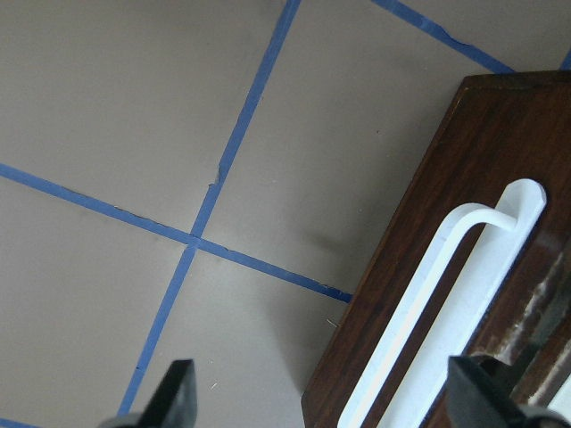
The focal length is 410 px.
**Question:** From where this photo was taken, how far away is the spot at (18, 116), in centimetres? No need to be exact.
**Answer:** roughly 32 centimetres

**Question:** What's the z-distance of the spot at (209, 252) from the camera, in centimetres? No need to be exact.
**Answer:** roughly 37 centimetres

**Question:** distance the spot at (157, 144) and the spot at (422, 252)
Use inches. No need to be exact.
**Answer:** roughly 9 inches

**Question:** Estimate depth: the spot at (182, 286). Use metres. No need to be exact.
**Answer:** roughly 0.37 metres

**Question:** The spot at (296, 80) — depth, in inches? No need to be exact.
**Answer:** roughly 13 inches

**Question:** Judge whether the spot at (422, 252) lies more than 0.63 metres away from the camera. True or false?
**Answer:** false

